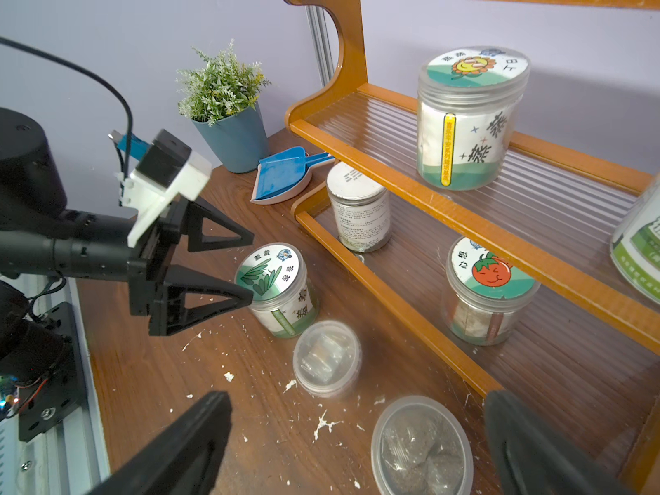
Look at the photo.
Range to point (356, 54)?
About 38.5 centimetres from the camera.
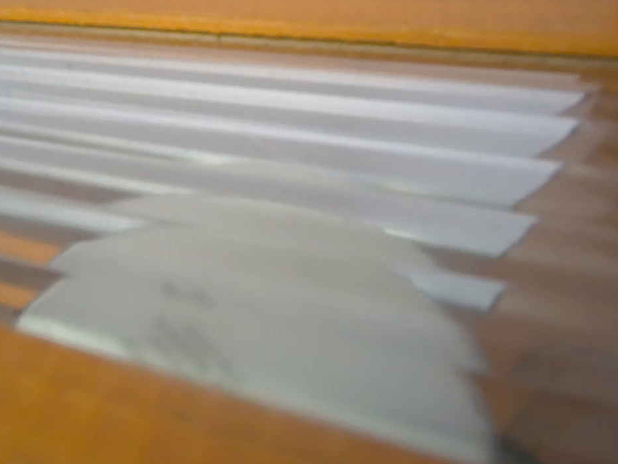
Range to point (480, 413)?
About 8.8 centimetres from the camera.
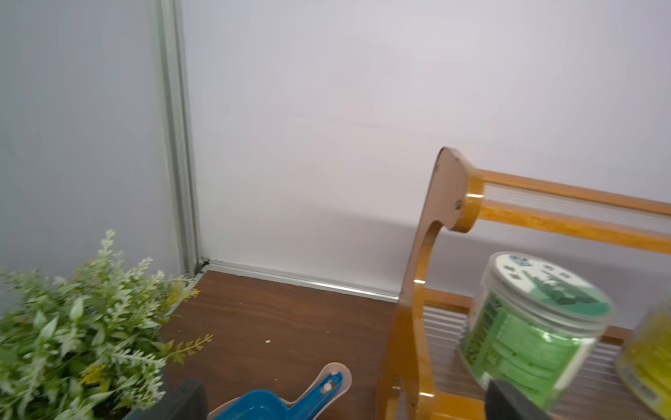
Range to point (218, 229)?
About 61.5 centimetres from the camera.
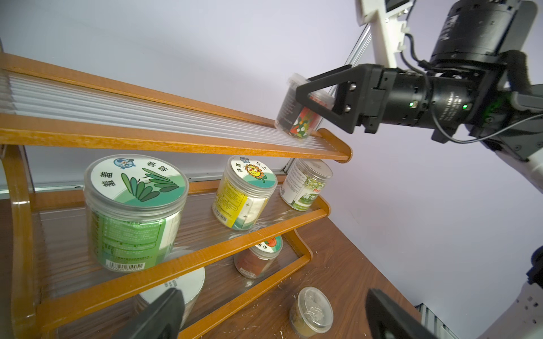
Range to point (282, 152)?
About 25.2 centimetres from the camera.
